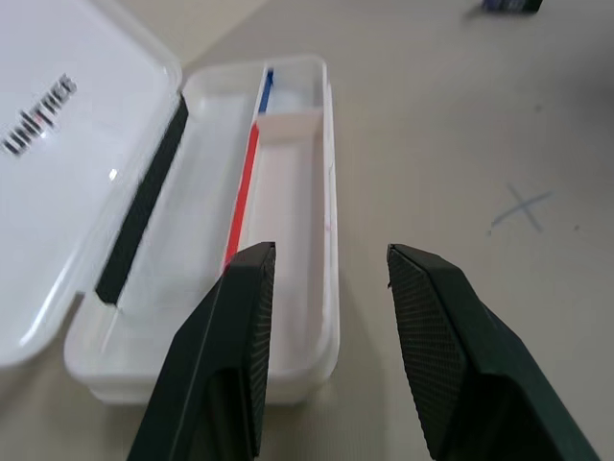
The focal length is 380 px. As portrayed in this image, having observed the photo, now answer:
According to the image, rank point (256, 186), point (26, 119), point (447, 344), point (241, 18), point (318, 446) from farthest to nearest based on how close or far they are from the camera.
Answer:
point (241, 18) → point (256, 186) → point (26, 119) → point (318, 446) → point (447, 344)

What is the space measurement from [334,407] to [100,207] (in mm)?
128

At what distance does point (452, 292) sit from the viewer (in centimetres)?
7.1

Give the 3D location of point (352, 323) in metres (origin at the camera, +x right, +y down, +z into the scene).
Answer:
(0.015, 0.030, 0.123)

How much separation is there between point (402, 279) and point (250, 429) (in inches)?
1.96

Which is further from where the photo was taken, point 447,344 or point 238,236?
point 238,236

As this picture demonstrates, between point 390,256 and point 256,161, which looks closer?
point 390,256

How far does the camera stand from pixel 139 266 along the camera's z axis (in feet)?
0.53

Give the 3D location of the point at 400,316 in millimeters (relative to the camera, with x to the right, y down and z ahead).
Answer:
(24, 22, 98)

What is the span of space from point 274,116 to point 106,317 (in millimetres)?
125

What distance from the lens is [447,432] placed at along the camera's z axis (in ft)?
0.22

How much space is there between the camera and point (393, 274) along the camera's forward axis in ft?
0.34

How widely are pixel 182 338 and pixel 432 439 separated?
51 millimetres

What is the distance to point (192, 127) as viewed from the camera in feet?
0.77

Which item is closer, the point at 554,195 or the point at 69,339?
the point at 69,339

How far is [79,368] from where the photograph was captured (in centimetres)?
12.1

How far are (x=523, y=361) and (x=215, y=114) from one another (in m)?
0.22

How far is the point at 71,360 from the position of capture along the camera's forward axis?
12.2 cm

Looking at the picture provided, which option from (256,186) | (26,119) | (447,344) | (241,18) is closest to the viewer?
(447,344)

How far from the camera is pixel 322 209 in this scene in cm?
16.7

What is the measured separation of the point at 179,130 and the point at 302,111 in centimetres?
7.7

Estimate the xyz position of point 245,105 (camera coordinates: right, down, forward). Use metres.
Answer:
(-0.040, -0.082, 0.242)

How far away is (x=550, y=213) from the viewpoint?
5.96 inches
